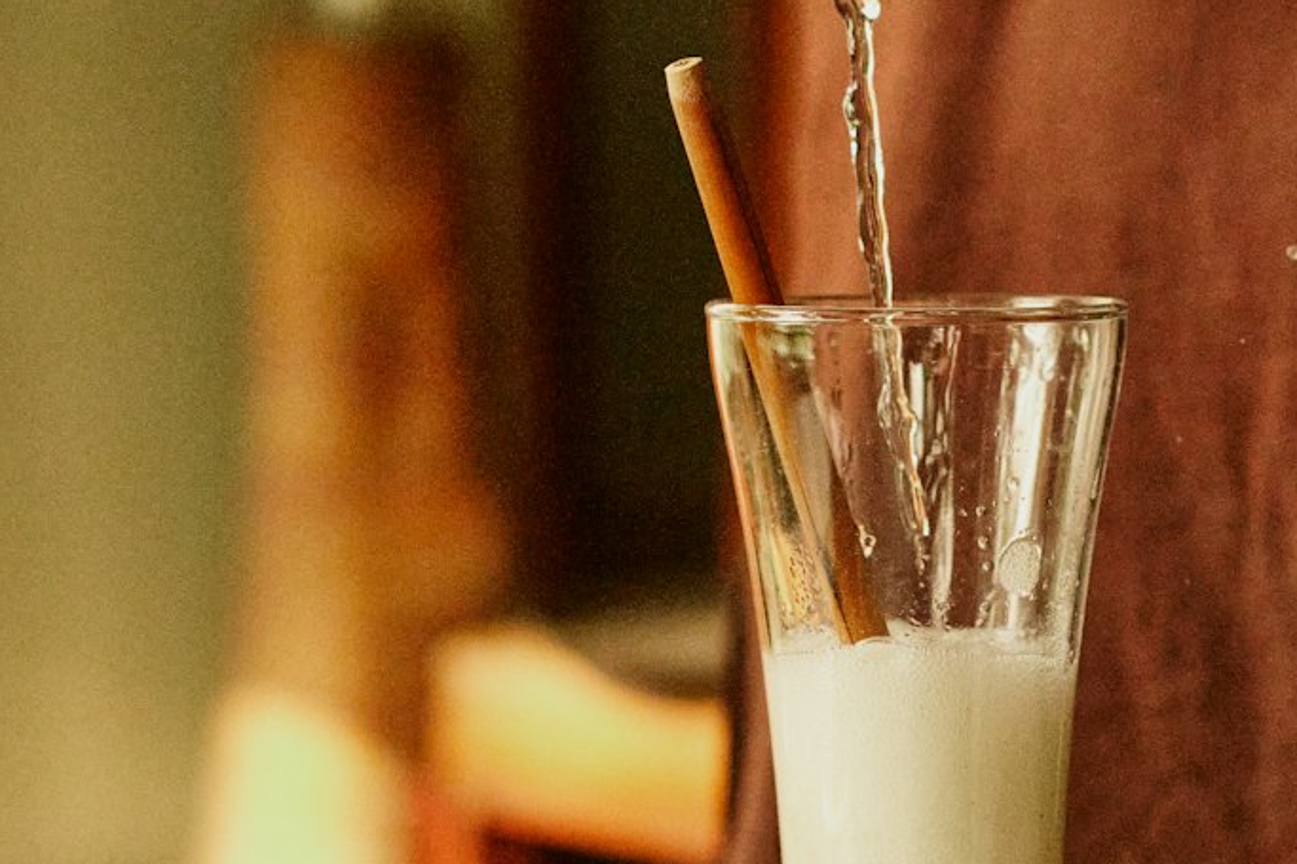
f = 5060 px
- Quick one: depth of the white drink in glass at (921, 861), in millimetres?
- 898 millimetres.
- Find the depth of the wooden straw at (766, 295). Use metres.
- 0.913 metres.
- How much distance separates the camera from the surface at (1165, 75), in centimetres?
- 129.5 centimetres.
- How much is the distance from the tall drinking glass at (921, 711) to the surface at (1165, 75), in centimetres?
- 42.8 centimetres.
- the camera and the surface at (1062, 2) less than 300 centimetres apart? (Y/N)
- Y.
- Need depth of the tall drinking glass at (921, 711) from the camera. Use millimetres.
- 895 millimetres.
